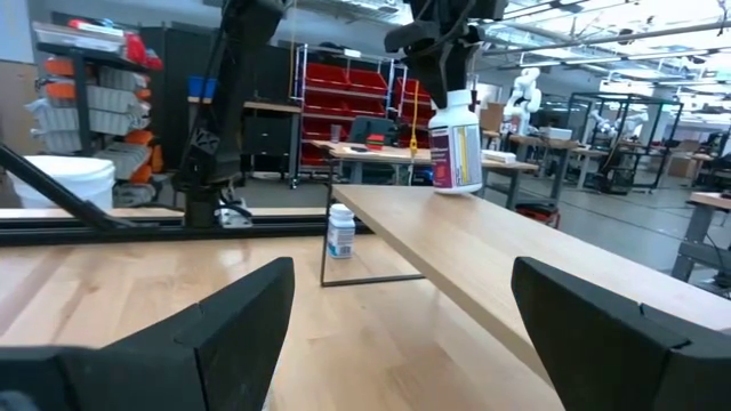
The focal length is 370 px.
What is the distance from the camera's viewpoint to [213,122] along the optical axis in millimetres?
580

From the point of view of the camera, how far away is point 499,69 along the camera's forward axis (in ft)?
16.070

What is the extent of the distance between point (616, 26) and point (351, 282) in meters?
5.831

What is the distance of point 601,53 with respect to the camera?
4.821 meters

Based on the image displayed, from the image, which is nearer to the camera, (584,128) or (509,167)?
(509,167)

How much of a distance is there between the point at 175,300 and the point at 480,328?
371 millimetres

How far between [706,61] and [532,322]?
6.470 m

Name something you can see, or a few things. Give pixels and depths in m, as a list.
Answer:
- red label (454, 144): 0.473 m

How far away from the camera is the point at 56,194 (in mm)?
522

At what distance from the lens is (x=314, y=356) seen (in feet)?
1.221

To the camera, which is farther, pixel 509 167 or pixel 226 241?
pixel 509 167

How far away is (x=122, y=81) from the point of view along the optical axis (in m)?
2.302

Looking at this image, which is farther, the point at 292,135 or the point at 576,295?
the point at 292,135

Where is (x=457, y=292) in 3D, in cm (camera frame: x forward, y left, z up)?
(23.4, -5.7, -5.5)

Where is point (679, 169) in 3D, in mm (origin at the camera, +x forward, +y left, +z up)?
(4810, -4112, 486)

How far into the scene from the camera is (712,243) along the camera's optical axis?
2055 mm

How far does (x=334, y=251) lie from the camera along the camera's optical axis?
1.988ft

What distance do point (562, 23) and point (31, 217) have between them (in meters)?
5.786
